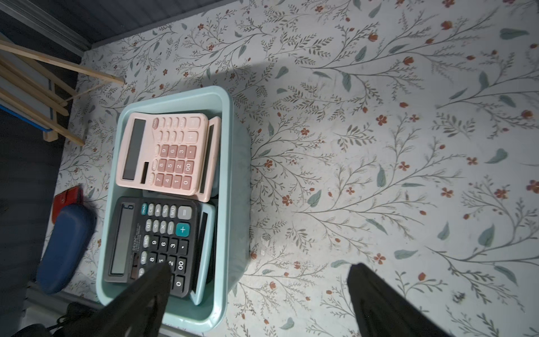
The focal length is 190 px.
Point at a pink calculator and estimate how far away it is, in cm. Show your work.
Location: (169, 148)
Opposite edges: (161, 192), (176, 113)
Size in pixels = √((176 − 161)² + (192 − 113)²) = 80 px
Physical size ≈ 12.1 cm
Depth = focal length × physical size / size in pixels = 190 × 12.1 / 80 = 28.7 cm
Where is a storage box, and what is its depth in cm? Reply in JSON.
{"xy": [186, 316], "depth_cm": 23.1}
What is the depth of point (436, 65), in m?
0.312
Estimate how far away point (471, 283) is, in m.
0.258
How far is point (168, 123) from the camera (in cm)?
30.9
